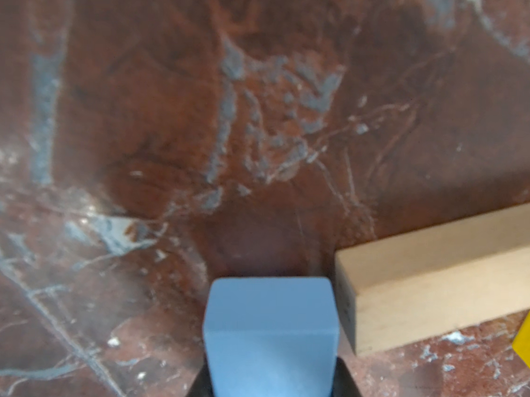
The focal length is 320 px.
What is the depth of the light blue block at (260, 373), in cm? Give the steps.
Physical size ≈ 2.8 cm
Edges: (211, 373), (333, 373)
Apparent size = 333 - 211 = 122 px
Depth = focal length · physical size / apparent size = 320 · 2.8 / 122 = 7.3 cm
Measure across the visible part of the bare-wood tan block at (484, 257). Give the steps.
Physical size ≈ 2.7 cm
Edges: (474, 216), (500, 316)
Apparent size = √((500 - 474)² + (316 - 216)²) = 103 px
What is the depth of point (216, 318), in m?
0.069
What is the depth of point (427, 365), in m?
0.120
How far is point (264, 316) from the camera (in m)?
0.069
